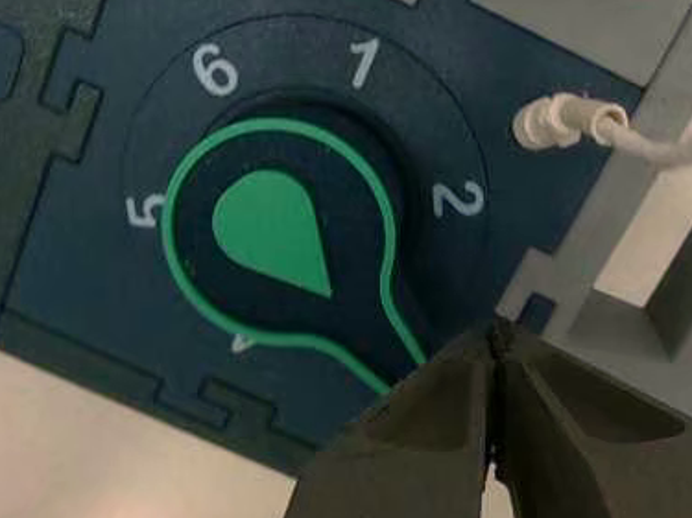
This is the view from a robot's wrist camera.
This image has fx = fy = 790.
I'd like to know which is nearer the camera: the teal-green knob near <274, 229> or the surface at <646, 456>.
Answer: That's the surface at <646, 456>.
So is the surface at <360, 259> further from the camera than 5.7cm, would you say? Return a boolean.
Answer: true
